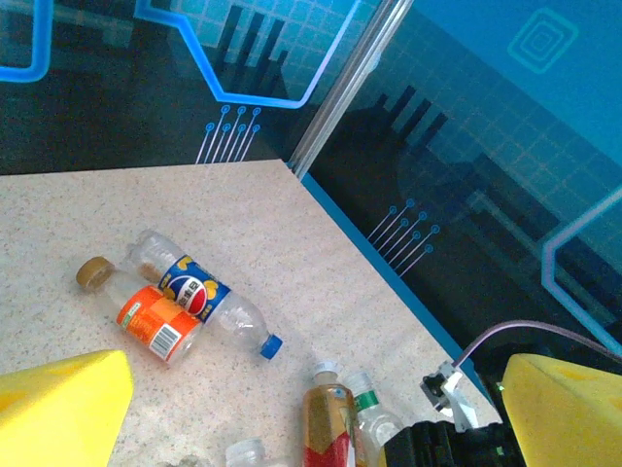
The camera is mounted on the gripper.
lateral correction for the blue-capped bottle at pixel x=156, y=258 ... left
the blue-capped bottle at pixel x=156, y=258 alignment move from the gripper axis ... 7.9 in left, then 6.7 in down
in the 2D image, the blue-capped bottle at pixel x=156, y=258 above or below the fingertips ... above
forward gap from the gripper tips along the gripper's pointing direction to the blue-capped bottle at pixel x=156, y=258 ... 13.2 in
